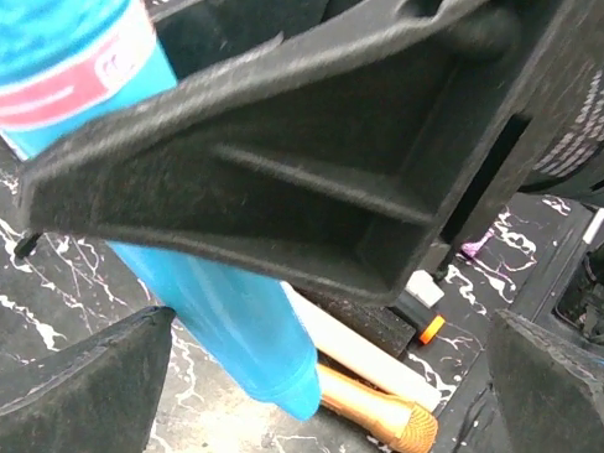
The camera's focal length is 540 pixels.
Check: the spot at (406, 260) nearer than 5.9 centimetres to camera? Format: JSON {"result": false}
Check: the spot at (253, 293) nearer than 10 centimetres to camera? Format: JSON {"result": false}
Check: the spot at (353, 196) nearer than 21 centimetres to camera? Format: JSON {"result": true}
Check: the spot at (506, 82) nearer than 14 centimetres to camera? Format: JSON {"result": true}
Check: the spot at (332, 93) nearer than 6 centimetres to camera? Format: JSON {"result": false}
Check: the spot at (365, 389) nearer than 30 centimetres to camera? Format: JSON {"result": false}
